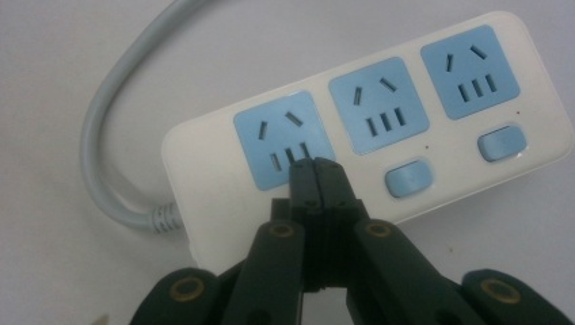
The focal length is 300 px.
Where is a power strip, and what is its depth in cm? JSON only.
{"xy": [438, 118], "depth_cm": 12.3}
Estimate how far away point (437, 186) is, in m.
0.120
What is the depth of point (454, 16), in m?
0.160
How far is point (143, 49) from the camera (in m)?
0.152
